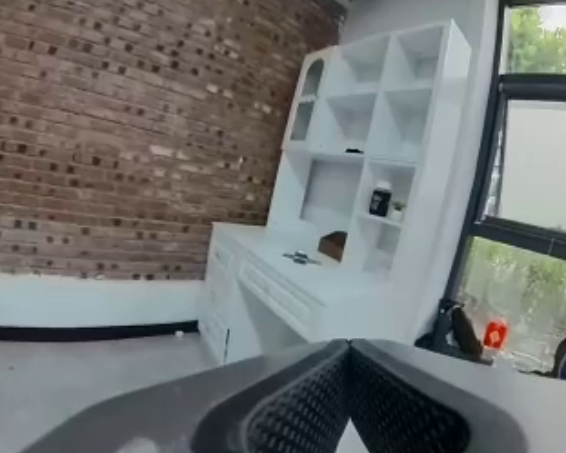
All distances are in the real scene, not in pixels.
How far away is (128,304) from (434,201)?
1.664m

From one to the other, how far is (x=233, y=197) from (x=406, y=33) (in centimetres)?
131.7

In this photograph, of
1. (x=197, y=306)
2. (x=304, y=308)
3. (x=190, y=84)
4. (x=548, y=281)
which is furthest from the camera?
(x=197, y=306)

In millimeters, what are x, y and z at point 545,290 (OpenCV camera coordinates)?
(1249, 345, 956)

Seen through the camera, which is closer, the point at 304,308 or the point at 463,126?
the point at 304,308

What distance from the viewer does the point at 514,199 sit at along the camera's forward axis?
1133 millimetres

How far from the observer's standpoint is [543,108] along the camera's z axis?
978mm

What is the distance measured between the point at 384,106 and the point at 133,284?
1607mm

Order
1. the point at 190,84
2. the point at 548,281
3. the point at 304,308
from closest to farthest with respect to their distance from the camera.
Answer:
the point at 304,308, the point at 548,281, the point at 190,84

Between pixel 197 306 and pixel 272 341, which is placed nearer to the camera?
pixel 272 341

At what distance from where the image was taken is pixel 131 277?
1.508 m

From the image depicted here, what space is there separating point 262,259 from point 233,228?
50.4cm

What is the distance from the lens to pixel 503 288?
3.716ft

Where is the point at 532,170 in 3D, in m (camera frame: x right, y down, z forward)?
(1.285, -0.283, 1.049)

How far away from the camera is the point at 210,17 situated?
4.300 feet

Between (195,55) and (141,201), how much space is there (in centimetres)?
83.1

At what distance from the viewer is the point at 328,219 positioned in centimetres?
171.0

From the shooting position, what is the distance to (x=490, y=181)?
3.819 feet

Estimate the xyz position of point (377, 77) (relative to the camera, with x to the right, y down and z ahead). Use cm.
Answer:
(51.6, -85.9, 137.1)

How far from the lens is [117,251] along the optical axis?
143.5 cm

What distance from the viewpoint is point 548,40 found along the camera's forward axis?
0.877 m

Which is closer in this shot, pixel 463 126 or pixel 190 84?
pixel 463 126

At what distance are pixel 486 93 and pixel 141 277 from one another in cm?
216.7
